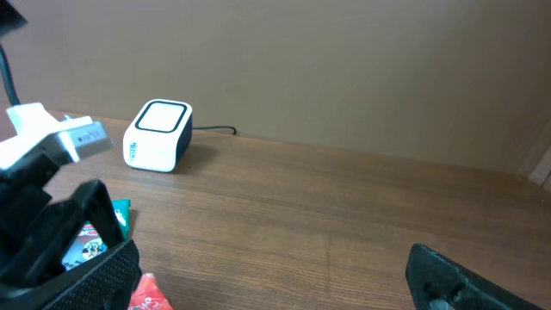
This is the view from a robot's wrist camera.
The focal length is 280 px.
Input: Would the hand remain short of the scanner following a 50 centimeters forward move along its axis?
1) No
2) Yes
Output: 1
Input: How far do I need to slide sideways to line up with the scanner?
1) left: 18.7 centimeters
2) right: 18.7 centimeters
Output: 1
